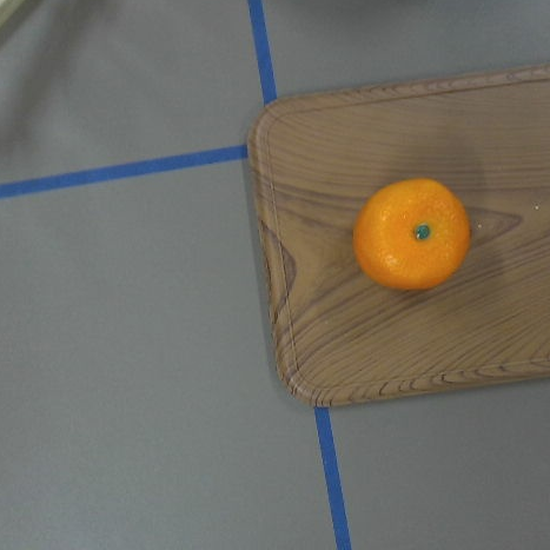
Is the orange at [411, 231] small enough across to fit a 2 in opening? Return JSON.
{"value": false}
